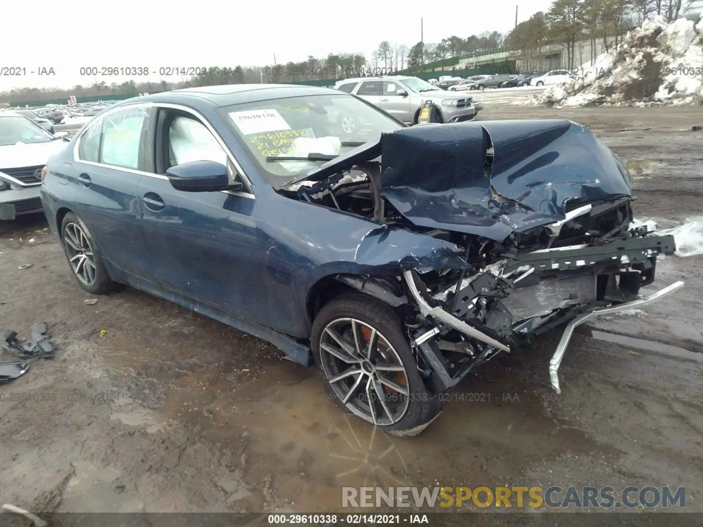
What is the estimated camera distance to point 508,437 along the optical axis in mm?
2639

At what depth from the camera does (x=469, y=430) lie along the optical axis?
272cm

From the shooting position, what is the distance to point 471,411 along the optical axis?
288 centimetres

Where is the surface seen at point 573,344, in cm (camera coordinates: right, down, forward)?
(155, 57, 342)

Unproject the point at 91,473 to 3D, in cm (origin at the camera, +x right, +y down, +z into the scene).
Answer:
(-139, 112, 261)

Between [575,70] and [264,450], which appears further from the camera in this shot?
[575,70]

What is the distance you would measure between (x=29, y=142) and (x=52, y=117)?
1101 inches

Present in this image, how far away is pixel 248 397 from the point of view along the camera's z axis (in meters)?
3.13

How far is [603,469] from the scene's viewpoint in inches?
93.7

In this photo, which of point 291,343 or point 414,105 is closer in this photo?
point 291,343

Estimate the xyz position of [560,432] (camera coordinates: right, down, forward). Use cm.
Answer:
(112, 91, 263)

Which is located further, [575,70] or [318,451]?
[575,70]

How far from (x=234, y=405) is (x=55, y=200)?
3.00 m

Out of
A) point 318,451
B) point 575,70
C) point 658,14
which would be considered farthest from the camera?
point 658,14

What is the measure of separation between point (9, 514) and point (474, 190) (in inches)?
113

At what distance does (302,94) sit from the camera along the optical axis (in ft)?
12.6

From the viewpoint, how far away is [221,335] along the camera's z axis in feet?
12.8

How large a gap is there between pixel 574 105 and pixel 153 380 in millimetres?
22347

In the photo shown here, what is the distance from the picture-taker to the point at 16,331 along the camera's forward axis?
4.20 metres

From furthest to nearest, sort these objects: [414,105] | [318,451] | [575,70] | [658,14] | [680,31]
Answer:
[658,14] → [575,70] → [680,31] → [414,105] → [318,451]

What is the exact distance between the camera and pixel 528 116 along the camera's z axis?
17062 mm

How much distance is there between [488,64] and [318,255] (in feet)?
221

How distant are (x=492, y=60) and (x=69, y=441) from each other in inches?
3015
